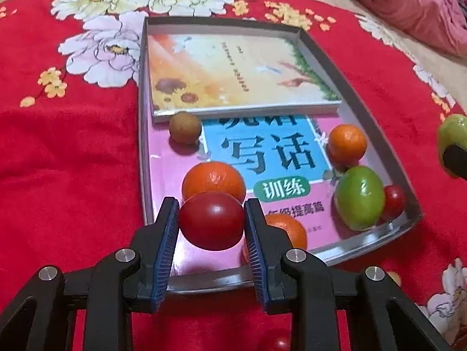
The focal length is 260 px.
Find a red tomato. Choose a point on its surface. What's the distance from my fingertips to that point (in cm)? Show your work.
Where the fingertips would meet: at (213, 206), depth ≈ 13.1 cm
Red tomato: at (210, 218), depth ≈ 10.5 cm
Ahead = object depth - fingertip depth = 10.5 - 13.1 = -2.6 cm
Right of the fingertips ≈ -0.1 cm
Down from the fingertips ≈ -0.2 cm
Straight-line distance = √(ahead² + right² + down²) = √((-2.6)² + (-0.1)² + (-0.2)²) = 2.6 cm
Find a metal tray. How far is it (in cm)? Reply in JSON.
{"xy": [380, 156], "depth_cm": 22.5}
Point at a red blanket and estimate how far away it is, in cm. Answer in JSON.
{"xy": [12, 173], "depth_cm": 17.7}
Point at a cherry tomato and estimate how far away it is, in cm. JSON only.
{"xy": [274, 344], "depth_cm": 12.2}
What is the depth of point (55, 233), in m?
0.15
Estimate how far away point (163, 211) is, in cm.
10.3
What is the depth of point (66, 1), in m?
0.34
